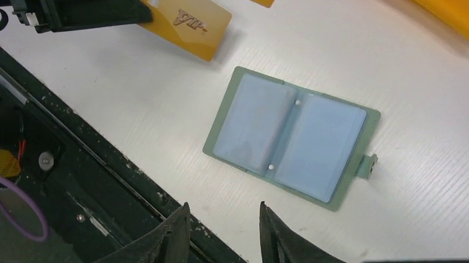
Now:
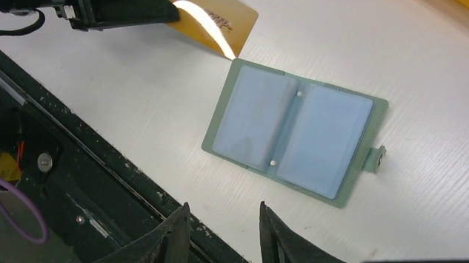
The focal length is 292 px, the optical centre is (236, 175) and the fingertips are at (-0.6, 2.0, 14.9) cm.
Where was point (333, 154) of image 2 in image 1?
[328, 159]
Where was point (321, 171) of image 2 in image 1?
[317, 176]
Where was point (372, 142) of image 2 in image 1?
[365, 150]
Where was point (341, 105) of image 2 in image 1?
[336, 114]
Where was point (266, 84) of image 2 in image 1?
[266, 92]
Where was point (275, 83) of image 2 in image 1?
[275, 91]
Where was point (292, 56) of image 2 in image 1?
[291, 66]
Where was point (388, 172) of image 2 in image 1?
[379, 178]
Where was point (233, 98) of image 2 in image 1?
[234, 105]
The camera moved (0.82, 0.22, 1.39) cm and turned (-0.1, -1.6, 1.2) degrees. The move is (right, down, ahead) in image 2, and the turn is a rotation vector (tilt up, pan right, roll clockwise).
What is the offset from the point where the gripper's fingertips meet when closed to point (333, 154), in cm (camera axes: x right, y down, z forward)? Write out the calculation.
Same point in image 1: (328, 159)
Lens distortion: small
Corrected for the turn = (328, 159) rotated by (0.1, 1.6, -1.2) degrees = (337, 156)
Disparity in x = 337 - 333 = 4 px, too small to triangulate
Estimated depth ~ 26.5 cm
Right of the camera = (x - centre x) * depth / focal length = (333 - 236) * 26.5 / 292 = 8.8 cm
Down from the camera = (y - centre y) * depth / focal length = (154 - 175) * 26.5 / 292 = -1.9 cm
From the fingertips = (right, down, depth) - fingertips = (8.8, -1.9, 26.5) - (-0.6, 2.0, 14.9) = (9.4, -3.9, 11.6) cm
Would the fingertips close on that exact spot? no
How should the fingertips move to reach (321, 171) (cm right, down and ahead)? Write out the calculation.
Same point in image 1: (317, 176)
Lens distortion: small
Corrected for the turn = (317, 176) rotated by (0.1, 1.6, -1.2) degrees = (326, 174)
Disparity in x = 326 - 321 = 5 px, too small to triangulate
Estimated depth ~ 26.9 cm
Right of the camera = (x - centre x) * depth / focal length = (321 - 236) * 26.9 / 292 = 7.8 cm
Down from the camera = (y - centre y) * depth / focal length = (171 - 175) * 26.9 / 292 = -0.4 cm
From the fingertips = (right, down, depth) - fingertips = (7.8, -0.4, 26.9) - (-0.6, 2.0, 14.9) = (8.4, -2.4, 12.0) cm
Would the fingertips close on that exact spot? no
